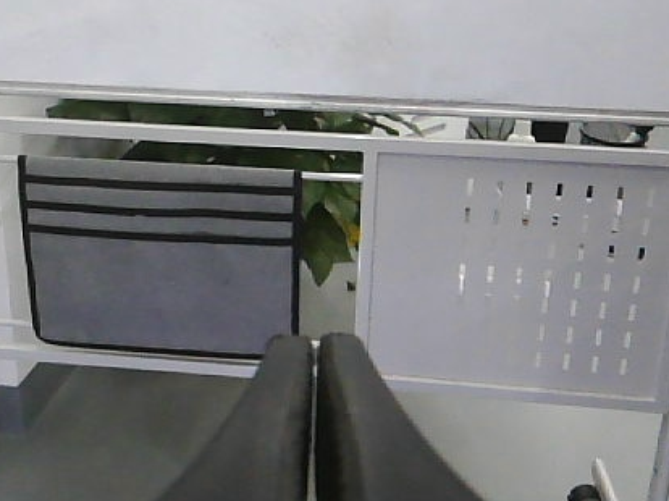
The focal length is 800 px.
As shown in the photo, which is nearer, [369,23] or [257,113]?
[369,23]

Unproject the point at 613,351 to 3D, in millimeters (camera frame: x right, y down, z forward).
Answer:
(388, 140, 1143)

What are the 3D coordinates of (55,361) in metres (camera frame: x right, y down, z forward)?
(-0.418, 0.166, 1.204)

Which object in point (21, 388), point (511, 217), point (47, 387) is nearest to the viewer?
point (511, 217)

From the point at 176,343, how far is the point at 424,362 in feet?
1.19

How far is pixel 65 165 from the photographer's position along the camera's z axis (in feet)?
3.58

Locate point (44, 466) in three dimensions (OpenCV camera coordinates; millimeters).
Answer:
(-572, 424, 1602)

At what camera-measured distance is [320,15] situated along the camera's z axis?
99.6 centimetres

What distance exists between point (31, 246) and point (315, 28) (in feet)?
1.69

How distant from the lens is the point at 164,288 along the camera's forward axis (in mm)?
1145

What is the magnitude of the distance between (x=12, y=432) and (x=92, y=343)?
63.6cm

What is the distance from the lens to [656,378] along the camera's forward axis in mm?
1154

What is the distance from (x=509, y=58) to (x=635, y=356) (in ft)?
1.50

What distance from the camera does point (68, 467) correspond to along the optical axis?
1.60 metres

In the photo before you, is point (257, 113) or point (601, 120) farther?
point (257, 113)

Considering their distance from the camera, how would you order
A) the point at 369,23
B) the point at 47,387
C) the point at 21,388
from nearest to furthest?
1. the point at 369,23
2. the point at 21,388
3. the point at 47,387

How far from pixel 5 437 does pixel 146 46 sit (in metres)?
1.02

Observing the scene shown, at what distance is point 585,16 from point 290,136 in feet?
1.31

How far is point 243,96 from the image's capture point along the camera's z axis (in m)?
1.04

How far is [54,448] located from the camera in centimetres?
165.8

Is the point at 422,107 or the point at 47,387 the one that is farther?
the point at 47,387

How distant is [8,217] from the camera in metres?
1.53

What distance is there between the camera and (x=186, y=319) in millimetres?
1162
